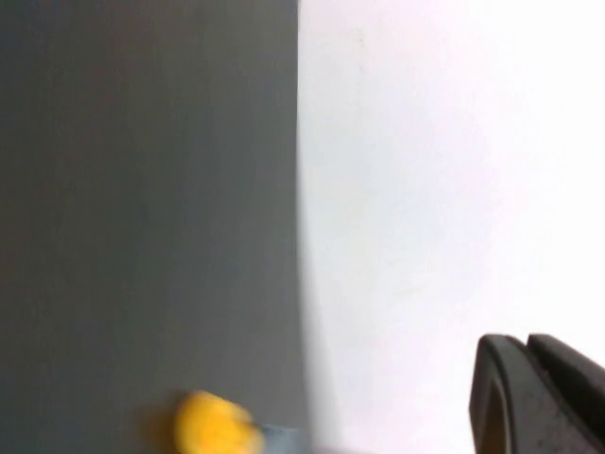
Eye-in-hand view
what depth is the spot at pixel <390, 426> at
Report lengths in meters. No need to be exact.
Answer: The spot at pixel <390, 426> sits about 0.83 m away.
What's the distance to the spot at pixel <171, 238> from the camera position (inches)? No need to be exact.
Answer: Roughly 16 in.
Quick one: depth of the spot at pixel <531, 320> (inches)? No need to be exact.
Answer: I'd estimate 28 in.
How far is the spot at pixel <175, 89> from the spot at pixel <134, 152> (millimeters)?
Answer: Roughly 69 mm in a straight line.
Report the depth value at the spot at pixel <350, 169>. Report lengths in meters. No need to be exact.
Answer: Maybe 0.72 m.
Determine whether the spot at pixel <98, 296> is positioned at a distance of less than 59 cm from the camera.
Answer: Yes
